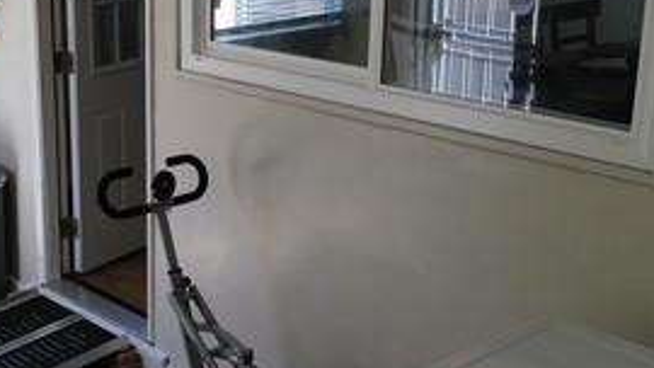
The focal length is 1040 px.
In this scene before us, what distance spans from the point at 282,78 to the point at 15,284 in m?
2.12

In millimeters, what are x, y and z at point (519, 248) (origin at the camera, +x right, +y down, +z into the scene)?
(494, 167, 2855)

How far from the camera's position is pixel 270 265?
3.57 metres

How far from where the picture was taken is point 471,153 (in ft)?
9.56

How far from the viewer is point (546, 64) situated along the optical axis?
2.86 m

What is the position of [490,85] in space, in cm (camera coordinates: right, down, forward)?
(44, -27, 298)

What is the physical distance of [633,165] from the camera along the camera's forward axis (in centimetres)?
260

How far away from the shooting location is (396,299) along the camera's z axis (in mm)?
3174

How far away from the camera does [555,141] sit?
2.74 meters

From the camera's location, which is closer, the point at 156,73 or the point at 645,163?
the point at 645,163

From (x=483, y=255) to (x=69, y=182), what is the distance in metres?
2.34

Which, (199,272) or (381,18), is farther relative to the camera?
(199,272)

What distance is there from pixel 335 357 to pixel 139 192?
1917 mm

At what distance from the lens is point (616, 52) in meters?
2.69

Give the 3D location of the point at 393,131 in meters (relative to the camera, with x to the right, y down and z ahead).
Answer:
(0.19, -0.15, 3.09)

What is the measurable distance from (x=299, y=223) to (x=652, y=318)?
3.85ft

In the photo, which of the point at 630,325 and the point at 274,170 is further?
the point at 274,170

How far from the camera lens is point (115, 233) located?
4.91 meters

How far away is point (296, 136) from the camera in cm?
337

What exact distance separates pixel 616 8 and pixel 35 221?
9.45 ft

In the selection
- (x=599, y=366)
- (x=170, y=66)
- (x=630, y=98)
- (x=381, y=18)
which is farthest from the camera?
(x=170, y=66)

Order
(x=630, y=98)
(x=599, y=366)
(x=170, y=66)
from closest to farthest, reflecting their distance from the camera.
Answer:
(x=599, y=366) → (x=630, y=98) → (x=170, y=66)

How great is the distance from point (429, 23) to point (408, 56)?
117 mm
